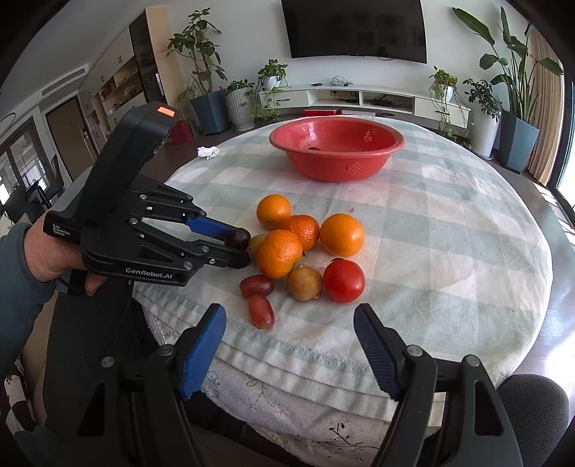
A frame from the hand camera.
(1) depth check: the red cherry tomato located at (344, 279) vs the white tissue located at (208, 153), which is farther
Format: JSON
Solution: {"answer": "white tissue"}
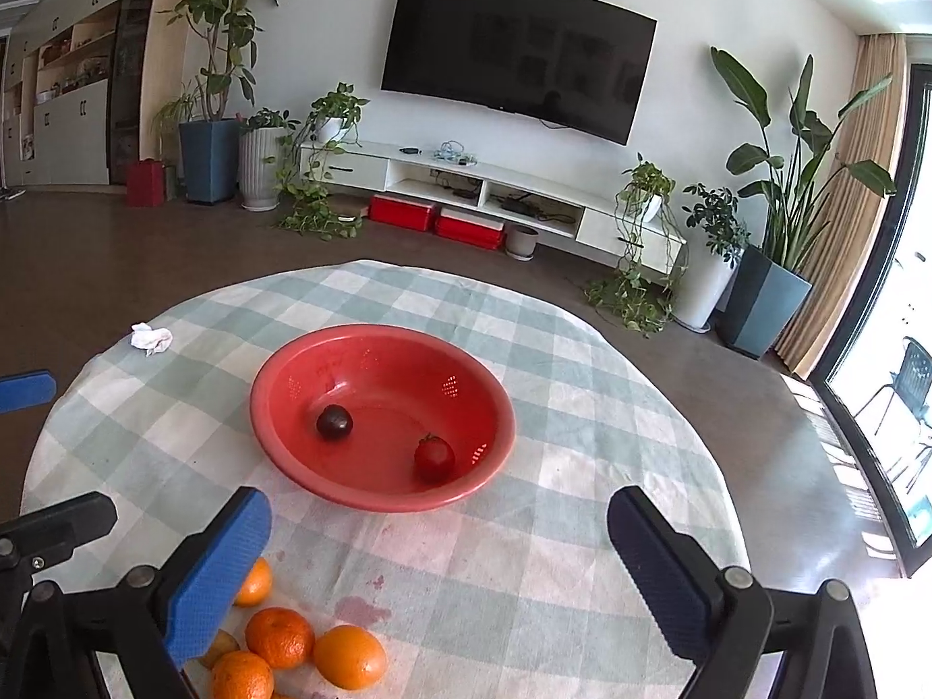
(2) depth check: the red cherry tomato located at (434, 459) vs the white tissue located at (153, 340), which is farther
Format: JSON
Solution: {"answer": "white tissue"}
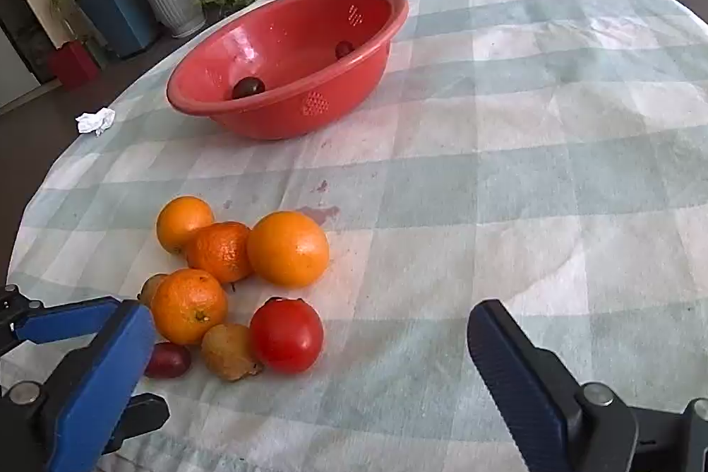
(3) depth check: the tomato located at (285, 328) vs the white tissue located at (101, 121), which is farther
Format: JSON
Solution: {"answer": "white tissue"}
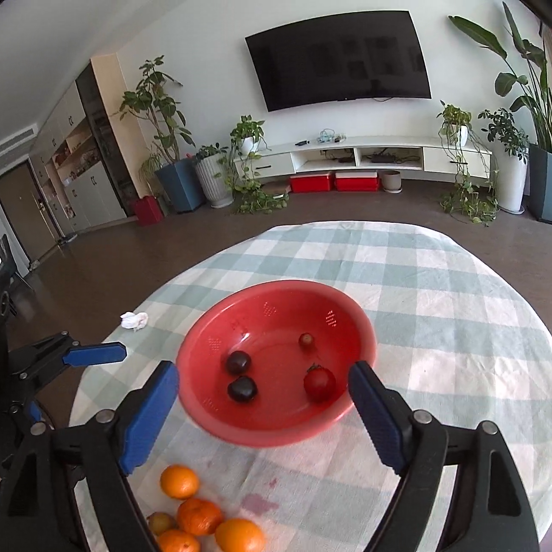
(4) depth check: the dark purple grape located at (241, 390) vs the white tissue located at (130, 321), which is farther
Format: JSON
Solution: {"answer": "white tissue"}
